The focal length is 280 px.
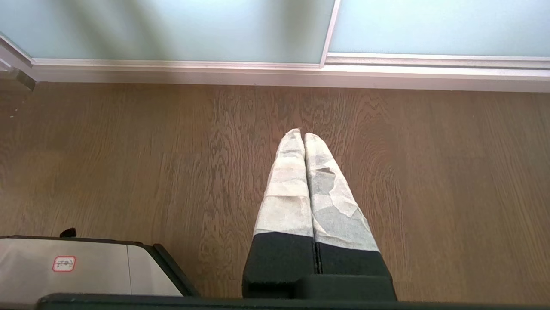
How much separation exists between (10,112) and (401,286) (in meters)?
1.178

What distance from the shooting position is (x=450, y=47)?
2.295 feet

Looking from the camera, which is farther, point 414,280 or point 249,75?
point 249,75

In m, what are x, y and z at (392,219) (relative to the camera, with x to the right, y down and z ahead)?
(0.304, 0.169, 0.727)

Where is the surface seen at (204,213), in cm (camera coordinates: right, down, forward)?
(-18.9, 15.0, 71.5)

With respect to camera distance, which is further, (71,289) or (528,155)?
(528,155)

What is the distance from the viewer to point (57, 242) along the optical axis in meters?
0.441

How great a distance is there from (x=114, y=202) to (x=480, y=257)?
0.962 metres

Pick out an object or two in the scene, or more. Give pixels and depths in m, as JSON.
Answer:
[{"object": "door", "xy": [172, 26], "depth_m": 0.653}]

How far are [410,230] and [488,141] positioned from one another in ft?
1.215

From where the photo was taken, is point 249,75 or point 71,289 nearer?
point 71,289

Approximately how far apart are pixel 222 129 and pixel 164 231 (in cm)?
31.0

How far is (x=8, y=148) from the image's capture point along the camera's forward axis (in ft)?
2.493

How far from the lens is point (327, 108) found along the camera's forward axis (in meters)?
0.824

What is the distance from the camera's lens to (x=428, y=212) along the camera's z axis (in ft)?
2.419

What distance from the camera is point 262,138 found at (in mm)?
788

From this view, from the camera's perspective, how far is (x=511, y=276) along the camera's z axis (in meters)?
0.701

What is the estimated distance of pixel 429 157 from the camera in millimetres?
782
